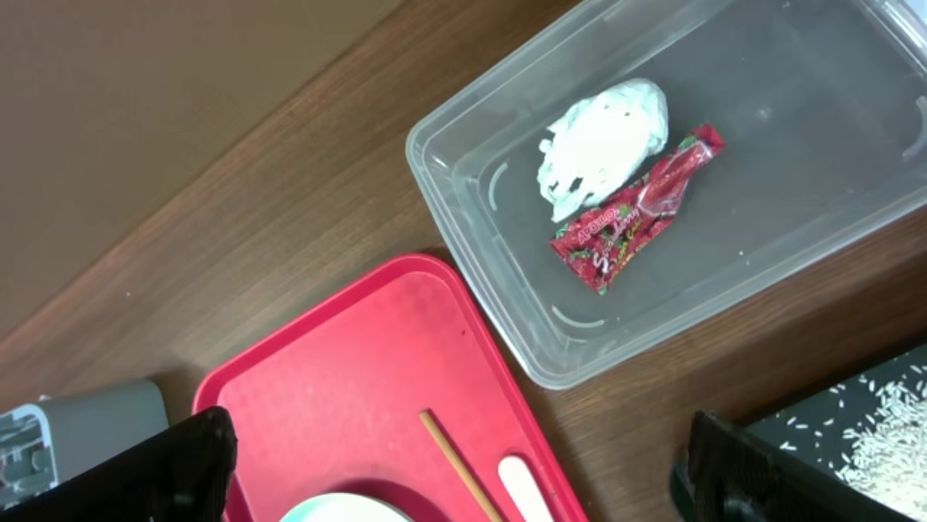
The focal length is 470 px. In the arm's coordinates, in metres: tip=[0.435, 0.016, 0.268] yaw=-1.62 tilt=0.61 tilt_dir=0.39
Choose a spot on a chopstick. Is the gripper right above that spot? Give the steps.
Chopstick: pixel (426, 418)
Where the gripper would land: (564, 345)
Error right in the image: about -0.112 m
Error up in the image: about -0.061 m
Image right, in the arm's axes = (cos(yaw), sin(yaw)) = (cos(-1.62), sin(-1.62)) = (-0.049, -0.999)
Image up, in the arm's axes = (-sin(yaw), cos(yaw)) = (0.999, -0.049)
Move = error right * image right + error up * image up = -0.112 * (-0.049, -0.999) + (-0.061) * (0.999, -0.049) = (-0.055, 0.115) m
New position = tip + move = (0.435, 0.016) + (-0.055, 0.115) = (0.380, 0.131) m
Length of the move = sqrt((-0.055)^2 + 0.115^2) = 0.127 m
Lined up (within 0.02 m)? 0.127 >= 0.02, so no
